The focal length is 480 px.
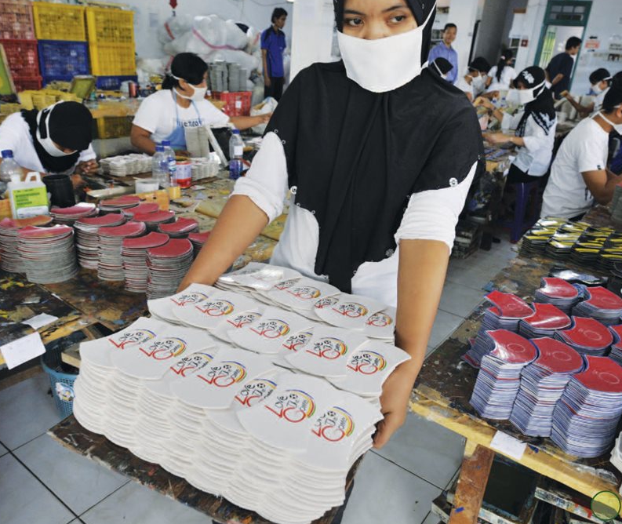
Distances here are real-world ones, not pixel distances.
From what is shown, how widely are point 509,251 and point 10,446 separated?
4.74 meters

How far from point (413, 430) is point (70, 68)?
5574 mm

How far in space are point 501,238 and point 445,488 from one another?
3.95 m

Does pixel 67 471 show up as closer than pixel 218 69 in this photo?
Yes

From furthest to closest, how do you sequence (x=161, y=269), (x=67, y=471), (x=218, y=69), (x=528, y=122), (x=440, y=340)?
(x=218, y=69) > (x=528, y=122) > (x=440, y=340) > (x=67, y=471) > (x=161, y=269)

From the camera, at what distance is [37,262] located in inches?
75.9

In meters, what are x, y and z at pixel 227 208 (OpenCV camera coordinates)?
(-0.23, -0.15, 1.37)

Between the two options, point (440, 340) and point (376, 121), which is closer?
point (376, 121)

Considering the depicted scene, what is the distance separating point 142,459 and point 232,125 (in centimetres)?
383

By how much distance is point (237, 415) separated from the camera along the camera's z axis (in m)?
0.85

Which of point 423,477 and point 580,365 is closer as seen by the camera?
point 580,365

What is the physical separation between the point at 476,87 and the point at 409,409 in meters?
9.20

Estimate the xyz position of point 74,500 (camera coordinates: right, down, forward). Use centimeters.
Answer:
(-102, 104, 211)

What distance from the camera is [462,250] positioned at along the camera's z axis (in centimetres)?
480

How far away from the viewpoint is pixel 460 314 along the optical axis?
384 centimetres

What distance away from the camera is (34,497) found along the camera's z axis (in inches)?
82.9

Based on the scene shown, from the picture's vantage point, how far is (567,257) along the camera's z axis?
2.51 meters

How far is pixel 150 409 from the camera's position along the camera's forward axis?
92cm

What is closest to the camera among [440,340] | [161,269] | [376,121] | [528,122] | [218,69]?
[376,121]

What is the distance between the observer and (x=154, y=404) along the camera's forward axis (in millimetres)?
916

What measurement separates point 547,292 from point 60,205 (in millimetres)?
2280

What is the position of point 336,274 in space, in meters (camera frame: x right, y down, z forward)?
(0.08, 0.04, 1.40)

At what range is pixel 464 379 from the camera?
159 cm
